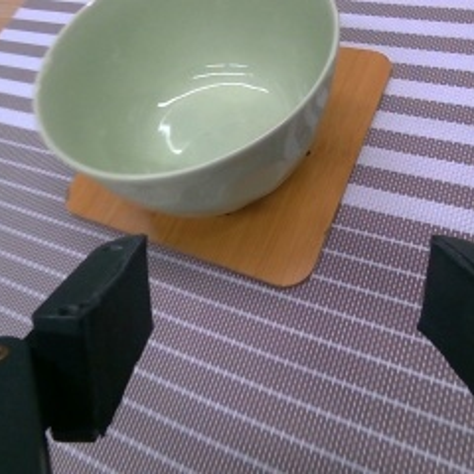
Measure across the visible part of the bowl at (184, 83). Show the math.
Real size: about 11.3 cm
Opposite edges: (34, 107), (322, 107)
Size in the image = 322 - 34 = 288 px
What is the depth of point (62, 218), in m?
0.227
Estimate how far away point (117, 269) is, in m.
0.082
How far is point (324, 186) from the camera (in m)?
0.198
